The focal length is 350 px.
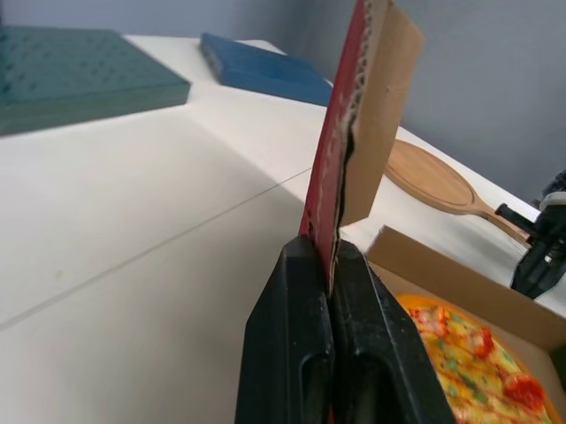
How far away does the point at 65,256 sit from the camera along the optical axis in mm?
227

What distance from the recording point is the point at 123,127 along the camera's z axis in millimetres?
361

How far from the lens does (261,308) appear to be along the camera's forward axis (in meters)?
0.067

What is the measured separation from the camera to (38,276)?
0.210 meters

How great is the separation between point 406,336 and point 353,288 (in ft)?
0.042

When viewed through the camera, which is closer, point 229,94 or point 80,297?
point 80,297

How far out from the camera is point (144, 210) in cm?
28.4

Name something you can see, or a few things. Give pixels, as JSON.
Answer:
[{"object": "cardboard lid", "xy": [371, 132]}]

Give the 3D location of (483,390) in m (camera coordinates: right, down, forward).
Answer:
(0.141, 0.126, 0.243)

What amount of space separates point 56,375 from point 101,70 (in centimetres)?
32.2

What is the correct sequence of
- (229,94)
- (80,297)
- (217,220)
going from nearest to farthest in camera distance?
1. (80,297)
2. (217,220)
3. (229,94)

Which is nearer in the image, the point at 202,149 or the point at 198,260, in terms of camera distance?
the point at 198,260

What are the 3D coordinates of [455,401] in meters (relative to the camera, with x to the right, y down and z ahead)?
(0.114, 0.126, 0.228)

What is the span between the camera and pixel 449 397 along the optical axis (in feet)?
0.751

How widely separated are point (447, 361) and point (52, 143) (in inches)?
14.49

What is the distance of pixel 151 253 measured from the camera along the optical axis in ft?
0.835

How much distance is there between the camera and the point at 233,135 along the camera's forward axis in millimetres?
434

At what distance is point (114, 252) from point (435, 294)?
0.285m
